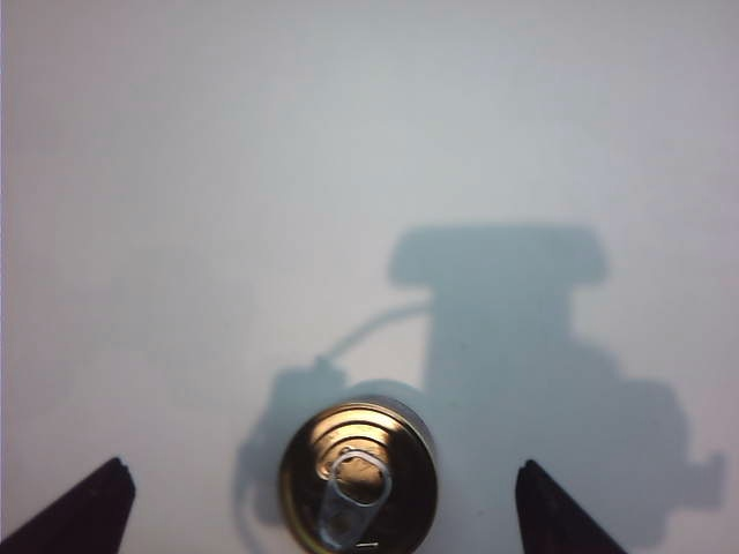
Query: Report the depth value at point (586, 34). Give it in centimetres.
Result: 23.3 centimetres
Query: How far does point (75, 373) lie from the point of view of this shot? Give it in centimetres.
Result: 23.8 centimetres
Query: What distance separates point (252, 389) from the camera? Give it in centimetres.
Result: 22.6 centimetres
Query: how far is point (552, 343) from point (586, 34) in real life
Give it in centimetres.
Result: 13.7 centimetres
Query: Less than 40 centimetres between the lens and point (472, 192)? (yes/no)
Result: yes
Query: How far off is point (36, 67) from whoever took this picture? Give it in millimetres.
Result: 268 millimetres
